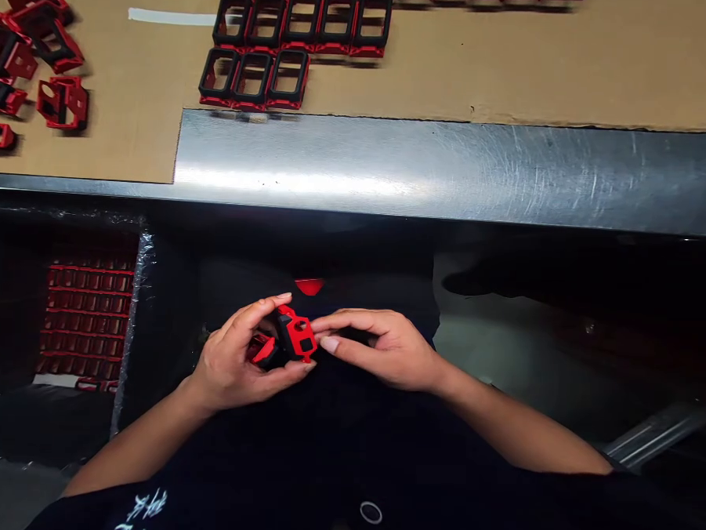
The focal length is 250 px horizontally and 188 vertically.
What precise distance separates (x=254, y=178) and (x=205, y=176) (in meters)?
0.050

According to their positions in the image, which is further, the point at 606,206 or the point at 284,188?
the point at 606,206

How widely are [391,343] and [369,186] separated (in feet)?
0.619

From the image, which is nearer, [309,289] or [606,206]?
[606,206]

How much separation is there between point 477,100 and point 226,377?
395 mm

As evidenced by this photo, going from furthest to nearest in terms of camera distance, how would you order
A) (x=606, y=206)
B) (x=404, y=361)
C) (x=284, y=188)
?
(x=606, y=206), (x=284, y=188), (x=404, y=361)

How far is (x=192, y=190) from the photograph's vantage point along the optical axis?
213mm

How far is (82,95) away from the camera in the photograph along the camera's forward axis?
0.550 feet

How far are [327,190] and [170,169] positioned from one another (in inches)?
6.31

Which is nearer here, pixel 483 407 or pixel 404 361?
pixel 404 361

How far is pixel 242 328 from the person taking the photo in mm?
187

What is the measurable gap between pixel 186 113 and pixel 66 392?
0.806 m

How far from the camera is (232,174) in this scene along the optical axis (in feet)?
0.724

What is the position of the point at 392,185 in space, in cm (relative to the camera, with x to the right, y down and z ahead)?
(3.5, -10.2, 25.7)

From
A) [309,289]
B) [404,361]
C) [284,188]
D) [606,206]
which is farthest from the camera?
[309,289]

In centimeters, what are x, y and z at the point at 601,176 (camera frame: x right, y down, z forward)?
(22.3, -11.2, 30.2)

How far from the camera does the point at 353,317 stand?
225mm

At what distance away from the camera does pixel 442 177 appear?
26.7cm

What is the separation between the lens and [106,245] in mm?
426

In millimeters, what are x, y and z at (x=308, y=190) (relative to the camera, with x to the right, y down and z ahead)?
(-44, -98, 238)

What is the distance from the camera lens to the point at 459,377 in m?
0.249

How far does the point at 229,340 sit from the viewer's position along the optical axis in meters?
0.185

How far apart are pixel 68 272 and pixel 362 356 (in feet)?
2.276
